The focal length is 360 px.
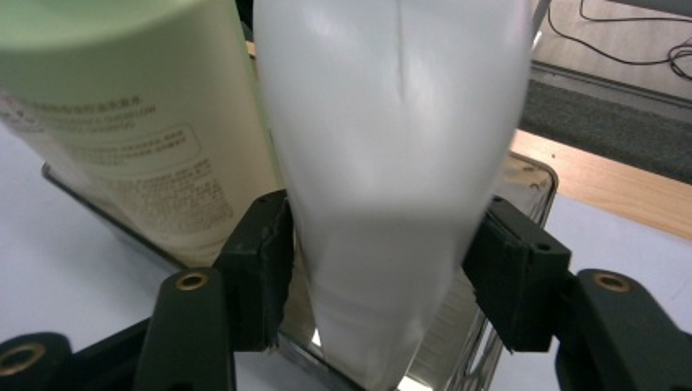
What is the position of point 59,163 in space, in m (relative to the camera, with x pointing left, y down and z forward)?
(0.145, -0.016, 0.179)

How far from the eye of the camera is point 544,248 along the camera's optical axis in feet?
0.24

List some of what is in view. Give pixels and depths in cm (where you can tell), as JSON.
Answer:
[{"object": "white bottle", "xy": [392, 163]}, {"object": "green pump bottle", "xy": [123, 123], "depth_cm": 10.8}]

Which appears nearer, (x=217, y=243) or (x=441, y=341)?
(x=217, y=243)

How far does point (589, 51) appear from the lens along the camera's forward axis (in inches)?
56.15

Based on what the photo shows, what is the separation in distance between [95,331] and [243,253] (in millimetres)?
221

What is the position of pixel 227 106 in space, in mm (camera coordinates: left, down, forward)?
(42, -31, 126)

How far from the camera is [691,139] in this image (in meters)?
1.14

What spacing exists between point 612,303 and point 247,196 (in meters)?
0.13

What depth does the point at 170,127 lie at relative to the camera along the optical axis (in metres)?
0.12

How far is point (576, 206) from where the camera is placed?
0.887ft

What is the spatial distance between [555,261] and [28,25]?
137 millimetres

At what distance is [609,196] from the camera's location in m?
0.30

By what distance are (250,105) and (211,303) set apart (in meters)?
0.09

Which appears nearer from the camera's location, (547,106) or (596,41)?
(547,106)

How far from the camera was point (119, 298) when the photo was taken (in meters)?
0.24

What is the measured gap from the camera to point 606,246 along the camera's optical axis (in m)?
0.25

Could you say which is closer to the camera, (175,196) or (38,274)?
(175,196)
